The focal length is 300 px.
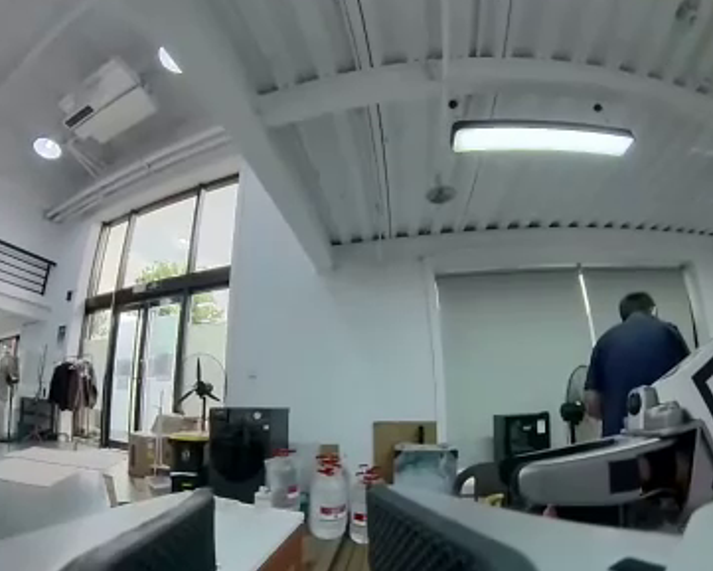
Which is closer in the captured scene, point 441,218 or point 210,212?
point 441,218

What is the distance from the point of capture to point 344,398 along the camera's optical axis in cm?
282.4

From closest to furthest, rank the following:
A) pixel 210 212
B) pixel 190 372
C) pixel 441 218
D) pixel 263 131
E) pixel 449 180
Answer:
pixel 263 131
pixel 449 180
pixel 441 218
pixel 190 372
pixel 210 212

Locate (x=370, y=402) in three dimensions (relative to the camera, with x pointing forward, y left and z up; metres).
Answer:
(2.788, -0.164, -1.127)

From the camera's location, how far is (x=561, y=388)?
2.737 m

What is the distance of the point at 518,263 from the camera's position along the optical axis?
3.125 meters

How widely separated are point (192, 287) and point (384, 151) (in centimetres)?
314.4

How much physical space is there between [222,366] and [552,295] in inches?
151.96

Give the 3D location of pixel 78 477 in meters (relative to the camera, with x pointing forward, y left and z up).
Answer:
(1.680, 2.649, -1.775)

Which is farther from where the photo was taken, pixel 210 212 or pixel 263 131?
pixel 210 212

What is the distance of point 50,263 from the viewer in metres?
4.177

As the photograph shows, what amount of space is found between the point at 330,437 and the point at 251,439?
0.927 metres

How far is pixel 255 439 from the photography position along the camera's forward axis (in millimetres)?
2031

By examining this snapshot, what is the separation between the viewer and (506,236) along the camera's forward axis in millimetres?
3176

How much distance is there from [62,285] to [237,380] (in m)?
4.491

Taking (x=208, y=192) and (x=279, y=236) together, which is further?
(x=208, y=192)

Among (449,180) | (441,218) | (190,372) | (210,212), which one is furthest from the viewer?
(210,212)

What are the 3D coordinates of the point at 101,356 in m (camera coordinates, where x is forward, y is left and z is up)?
(3.691, 4.174, -1.024)

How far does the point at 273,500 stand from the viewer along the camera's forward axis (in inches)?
68.69

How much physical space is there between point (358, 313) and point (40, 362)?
5.401 meters

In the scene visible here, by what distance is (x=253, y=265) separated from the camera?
3.509 m

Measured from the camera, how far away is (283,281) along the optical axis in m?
3.374

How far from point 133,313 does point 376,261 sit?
3.811 m
